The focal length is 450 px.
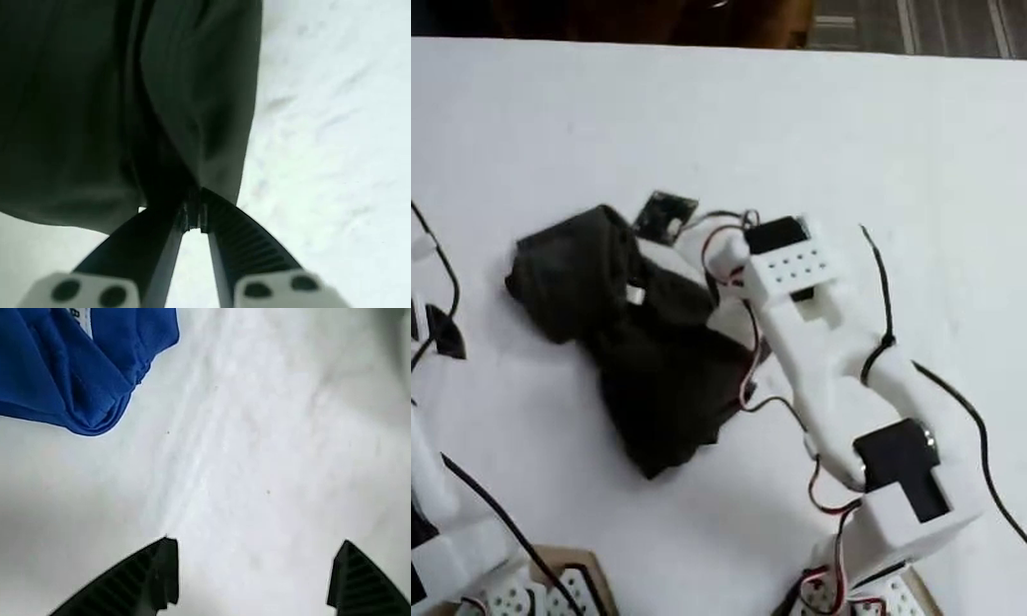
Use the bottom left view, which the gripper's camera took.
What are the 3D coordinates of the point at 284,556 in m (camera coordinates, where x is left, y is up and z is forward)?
(-0.039, -0.047, 0.218)

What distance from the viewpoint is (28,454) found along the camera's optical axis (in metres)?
0.200

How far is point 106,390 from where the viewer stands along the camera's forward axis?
166 millimetres

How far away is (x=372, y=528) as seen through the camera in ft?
0.700

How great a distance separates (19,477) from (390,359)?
0.169m

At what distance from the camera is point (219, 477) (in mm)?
204

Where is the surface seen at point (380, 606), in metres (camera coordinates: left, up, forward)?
(-0.039, -0.032, 0.098)

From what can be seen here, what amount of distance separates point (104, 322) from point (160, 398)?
0.039 m

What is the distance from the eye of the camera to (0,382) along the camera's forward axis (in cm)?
16.3

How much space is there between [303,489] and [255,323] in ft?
0.250

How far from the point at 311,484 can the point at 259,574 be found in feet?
0.175

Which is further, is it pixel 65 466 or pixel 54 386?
pixel 65 466

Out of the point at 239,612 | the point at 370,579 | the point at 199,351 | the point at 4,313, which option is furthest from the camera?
the point at 239,612

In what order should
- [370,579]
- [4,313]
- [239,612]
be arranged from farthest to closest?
[239,612]
[4,313]
[370,579]

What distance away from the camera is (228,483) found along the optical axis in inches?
8.07

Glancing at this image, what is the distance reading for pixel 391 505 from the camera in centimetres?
20.9

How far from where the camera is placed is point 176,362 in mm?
187

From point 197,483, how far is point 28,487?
7.8cm

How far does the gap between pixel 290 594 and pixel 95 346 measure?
15.1cm

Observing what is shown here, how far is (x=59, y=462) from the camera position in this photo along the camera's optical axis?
20.1cm

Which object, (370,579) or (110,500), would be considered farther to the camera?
(110,500)

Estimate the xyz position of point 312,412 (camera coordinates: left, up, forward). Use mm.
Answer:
(-46, 21, 194)

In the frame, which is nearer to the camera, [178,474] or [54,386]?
[54,386]
